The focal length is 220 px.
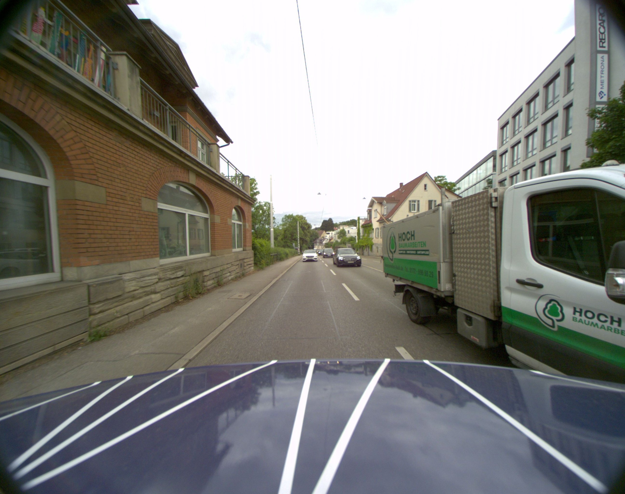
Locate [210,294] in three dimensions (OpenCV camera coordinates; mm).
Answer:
(-3630, 1589, 7693)

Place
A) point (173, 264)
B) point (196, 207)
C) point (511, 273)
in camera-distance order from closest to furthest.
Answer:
point (511, 273) < point (173, 264) < point (196, 207)

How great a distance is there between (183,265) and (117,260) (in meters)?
2.53

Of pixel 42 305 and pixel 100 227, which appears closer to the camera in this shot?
pixel 42 305

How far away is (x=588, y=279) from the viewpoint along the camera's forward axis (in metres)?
1.73

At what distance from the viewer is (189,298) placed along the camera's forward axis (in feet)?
20.9

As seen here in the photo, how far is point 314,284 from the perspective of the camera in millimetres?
10006

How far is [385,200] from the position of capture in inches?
1397

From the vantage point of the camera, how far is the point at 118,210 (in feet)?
14.2

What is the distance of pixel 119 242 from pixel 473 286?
582 cm

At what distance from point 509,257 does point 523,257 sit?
0.12m

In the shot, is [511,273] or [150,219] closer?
[511,273]

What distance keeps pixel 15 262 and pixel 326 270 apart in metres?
13.9

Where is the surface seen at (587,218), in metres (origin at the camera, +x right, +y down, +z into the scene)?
(2.74, -0.31, 2.20)

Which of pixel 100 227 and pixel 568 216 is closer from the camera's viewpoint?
pixel 568 216

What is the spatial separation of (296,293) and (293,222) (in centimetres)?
6810

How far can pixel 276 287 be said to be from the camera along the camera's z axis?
9.54 meters

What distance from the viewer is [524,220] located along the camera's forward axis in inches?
92.1

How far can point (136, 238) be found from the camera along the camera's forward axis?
4.76 meters

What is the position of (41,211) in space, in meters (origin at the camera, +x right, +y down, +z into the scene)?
(-4.17, -0.57, 3.36)

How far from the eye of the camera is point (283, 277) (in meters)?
12.7

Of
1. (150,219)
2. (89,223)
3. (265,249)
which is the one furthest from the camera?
(265,249)

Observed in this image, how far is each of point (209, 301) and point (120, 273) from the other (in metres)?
2.80
